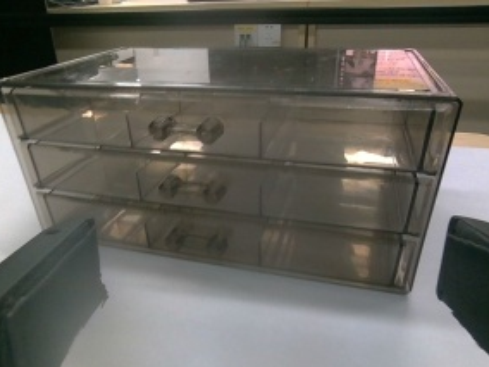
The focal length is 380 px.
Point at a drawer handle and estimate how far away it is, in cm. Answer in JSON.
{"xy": [164, 128], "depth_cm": 18.2}
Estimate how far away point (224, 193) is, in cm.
19.7
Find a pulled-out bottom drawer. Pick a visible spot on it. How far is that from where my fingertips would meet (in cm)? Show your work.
Where the fingertips would meet: pixel (264, 235), depth ~ 11.2 cm
Pulled-out bottom drawer: pixel (331, 254), depth ~ 19.7 cm
Forward = object depth - fingertip depth = 19.7 - 11.2 = 8.5 cm
Right of the fingertips ~ 4.2 cm
Down from the fingertips ~ 1.6 cm
Total distance = sqrt(forward**2 + right**2 + down**2) = sqrt(8.5**2 + 4.2**2 + 1.6**2) = 9.6 cm
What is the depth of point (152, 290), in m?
0.208
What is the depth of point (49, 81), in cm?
20.0
